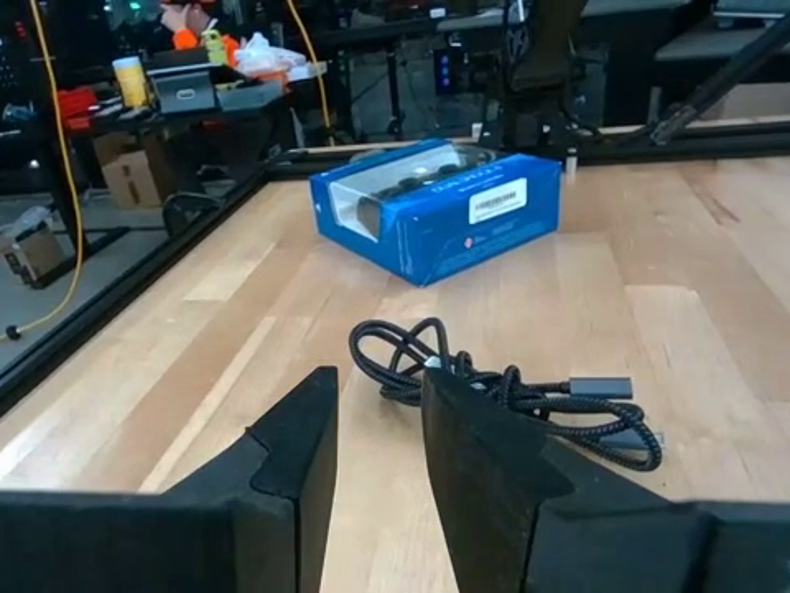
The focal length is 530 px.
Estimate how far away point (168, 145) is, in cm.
339.5
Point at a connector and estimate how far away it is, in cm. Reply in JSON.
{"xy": [606, 387], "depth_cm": 25.6}
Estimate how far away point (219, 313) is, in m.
0.48
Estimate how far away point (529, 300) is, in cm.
42.3
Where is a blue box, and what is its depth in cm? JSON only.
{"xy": [430, 206], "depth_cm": 44.2}
